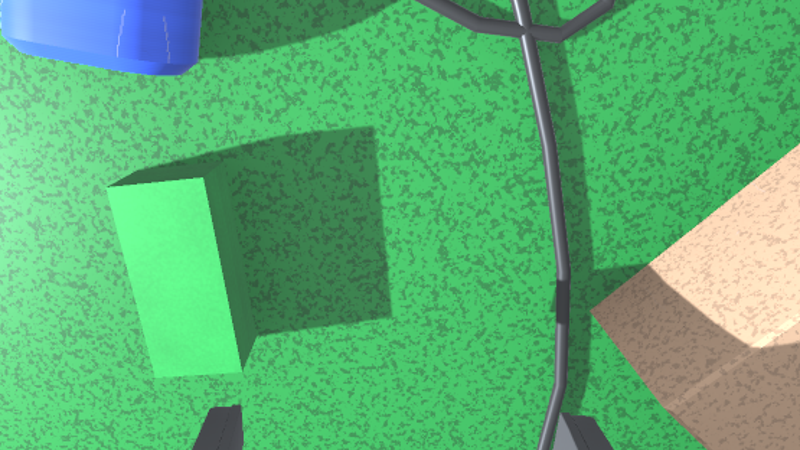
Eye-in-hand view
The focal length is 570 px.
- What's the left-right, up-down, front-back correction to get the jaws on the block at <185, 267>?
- Left by 4.8 centimetres, up by 2.7 centimetres, forward by 2.0 centimetres
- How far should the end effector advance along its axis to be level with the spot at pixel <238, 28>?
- 4.0 centimetres
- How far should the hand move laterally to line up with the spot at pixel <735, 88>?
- Right by 7.4 centimetres
